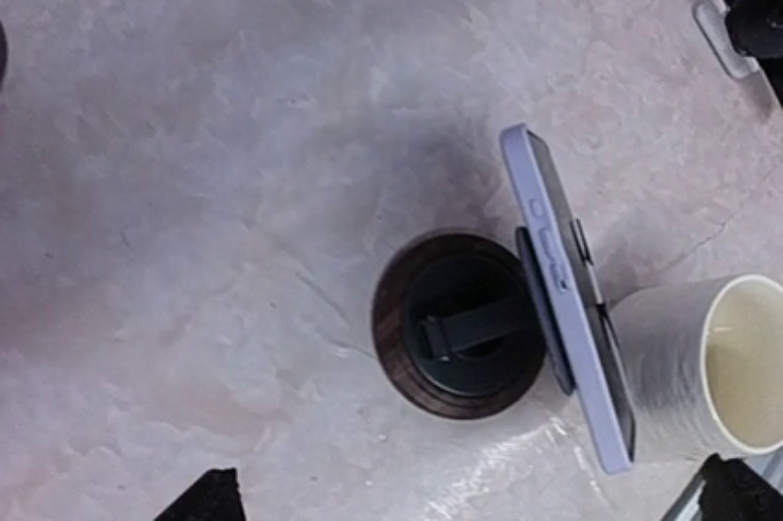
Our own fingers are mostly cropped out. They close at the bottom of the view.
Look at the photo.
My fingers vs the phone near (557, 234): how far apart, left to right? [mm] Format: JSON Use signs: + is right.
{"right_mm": 34}

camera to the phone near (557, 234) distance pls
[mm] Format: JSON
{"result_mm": 246}

